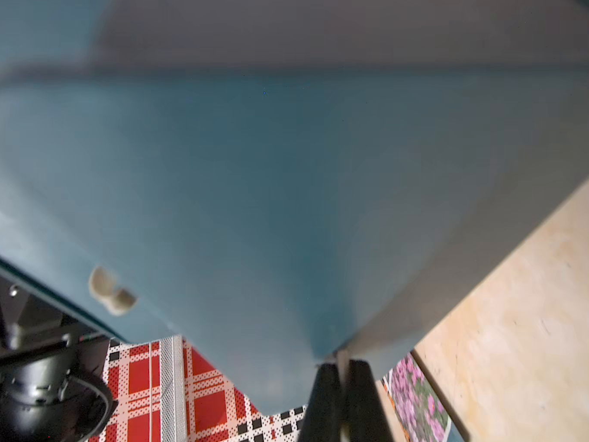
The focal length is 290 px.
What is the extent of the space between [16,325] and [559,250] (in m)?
0.300

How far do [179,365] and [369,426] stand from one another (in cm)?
83.5

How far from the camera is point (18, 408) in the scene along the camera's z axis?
0.825 feet

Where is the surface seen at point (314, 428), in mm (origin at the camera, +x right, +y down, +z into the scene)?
(5, 45, 68)

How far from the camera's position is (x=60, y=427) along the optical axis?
265 mm

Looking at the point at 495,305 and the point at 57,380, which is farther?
the point at 57,380

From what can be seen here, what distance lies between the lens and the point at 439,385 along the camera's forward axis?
26.3cm

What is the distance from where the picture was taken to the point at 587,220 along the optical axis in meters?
0.110

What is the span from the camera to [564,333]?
0.423ft

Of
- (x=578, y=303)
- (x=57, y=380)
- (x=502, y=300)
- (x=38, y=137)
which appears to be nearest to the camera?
(x=38, y=137)

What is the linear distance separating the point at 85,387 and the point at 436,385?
0.984ft

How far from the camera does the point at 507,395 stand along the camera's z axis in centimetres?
17.5

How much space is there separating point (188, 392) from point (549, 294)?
0.825m

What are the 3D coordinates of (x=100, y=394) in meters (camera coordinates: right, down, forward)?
(-0.154, 0.131, 0.265)

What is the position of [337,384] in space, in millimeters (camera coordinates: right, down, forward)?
(14, 46, 87)

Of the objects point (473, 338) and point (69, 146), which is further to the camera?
point (473, 338)

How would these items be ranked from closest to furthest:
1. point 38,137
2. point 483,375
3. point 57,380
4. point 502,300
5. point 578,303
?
point 38,137 → point 578,303 → point 502,300 → point 483,375 → point 57,380

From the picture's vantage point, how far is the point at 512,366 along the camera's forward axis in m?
0.167

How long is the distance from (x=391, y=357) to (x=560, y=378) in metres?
0.104

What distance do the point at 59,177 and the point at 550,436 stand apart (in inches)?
9.45

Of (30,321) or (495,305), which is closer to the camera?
(495,305)

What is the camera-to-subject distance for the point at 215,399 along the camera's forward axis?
0.764 meters

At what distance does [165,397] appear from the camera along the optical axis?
2.487 ft
